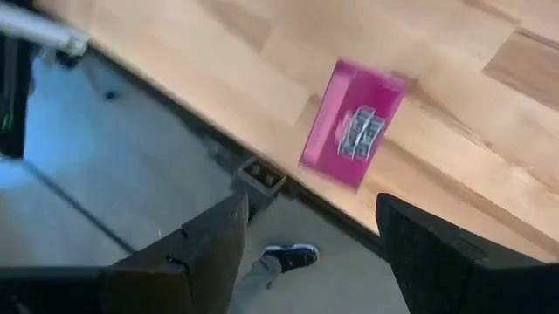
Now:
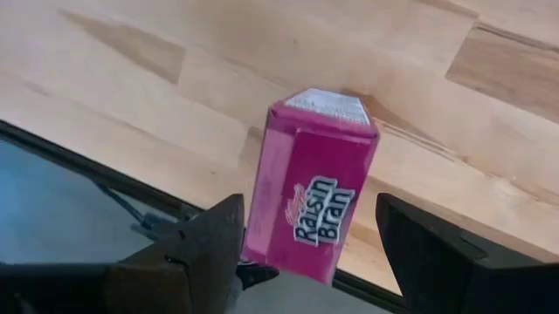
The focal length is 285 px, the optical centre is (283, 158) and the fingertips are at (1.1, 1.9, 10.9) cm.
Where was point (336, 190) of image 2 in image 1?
[373, 117]
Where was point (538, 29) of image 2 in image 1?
out of view
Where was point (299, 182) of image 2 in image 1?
[349, 109]
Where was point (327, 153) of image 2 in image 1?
[372, 92]
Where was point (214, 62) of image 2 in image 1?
[293, 38]
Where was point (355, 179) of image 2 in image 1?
[386, 112]
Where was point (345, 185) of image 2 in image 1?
[380, 114]
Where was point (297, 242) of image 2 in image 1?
[339, 157]
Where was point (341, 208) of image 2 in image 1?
[373, 133]
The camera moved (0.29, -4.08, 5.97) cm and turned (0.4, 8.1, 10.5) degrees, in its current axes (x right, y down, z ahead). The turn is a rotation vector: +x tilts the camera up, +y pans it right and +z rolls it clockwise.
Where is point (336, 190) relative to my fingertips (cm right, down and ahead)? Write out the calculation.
Same point in image 1: (373, 117)
Lens distortion: small
Without the rotation = (373, 117) rotated by (-0.4, -8.1, -10.5) degrees = (322, 109)
Parallax in y = 109 - 190 = -81 px
Pixels from centre = 109 - 158 = -49 px
Depth = (focal length · move down - pixels from centre · move ahead) / parallax = (285 · (-4.08) - (-49) · 5.97) / (-81) = (-1162.8 - (-292.53)) / (-81) = -870.27 / (-81) = 10.7 cm
Right of the camera = (x - centre x) · depth / focal length = (336 - 283) · 10.7 / 285 = 2.0 cm
Down from the camera = (y - centre y) · depth / focal length = (190 - 158) · 10.7 / 285 = 1.2 cm
Offset = (right, down, depth) - fingertips = (2.0, 1.2, 10.7) - (1.1, 1.9, 10.9) = (0.9, -0.7, -0.2) cm
Between the fingers? yes
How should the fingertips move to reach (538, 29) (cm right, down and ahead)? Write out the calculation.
Same point in image 1: out of view, so can't triangulate
Depth ≈ 18.2 cm
Right of the camera ≈ 16.4 cm
Down from the camera ≈ -8.4 cm
Offset = (right, down, depth) - fingertips = (16.4, -8.4, 18.2) - (1.1, 1.9, 10.9) = (15.3, -10.3, 7.3) cm
Between the fingers? no
